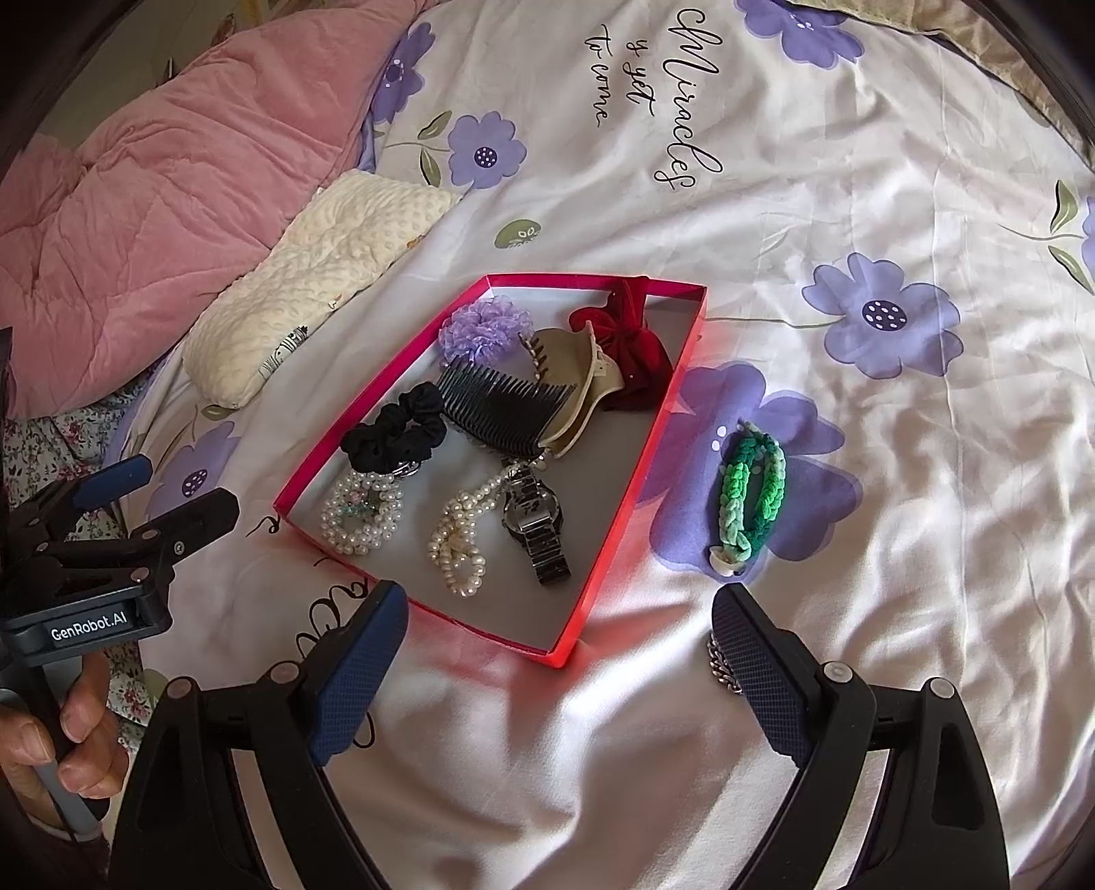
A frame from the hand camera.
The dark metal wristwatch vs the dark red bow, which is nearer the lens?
The dark metal wristwatch
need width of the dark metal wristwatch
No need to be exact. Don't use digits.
Three centimetres
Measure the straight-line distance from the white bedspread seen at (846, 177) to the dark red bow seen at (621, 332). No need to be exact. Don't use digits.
Thirty-four centimetres
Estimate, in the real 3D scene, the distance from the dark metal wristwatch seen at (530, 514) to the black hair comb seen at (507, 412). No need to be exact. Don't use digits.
Seven centimetres
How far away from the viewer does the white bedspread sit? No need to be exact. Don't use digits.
Twenty-eight centimetres
